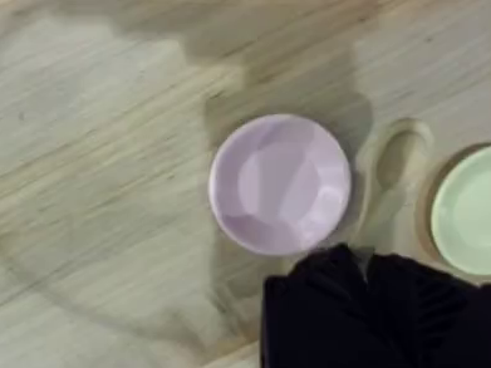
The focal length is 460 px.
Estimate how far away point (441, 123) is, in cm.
26.3
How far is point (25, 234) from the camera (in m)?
0.257
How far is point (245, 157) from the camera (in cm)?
25.2
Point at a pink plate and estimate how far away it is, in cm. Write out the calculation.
Position in the image: (280, 184)
Edge pixels: (209, 185), (352, 185)
Span in pixels = 352 - 209 = 143 px
Real span ≈ 8.0 cm
Distance = focal length · real span / span in pixels = 460 · 8.0 / 143 = 25.7 cm
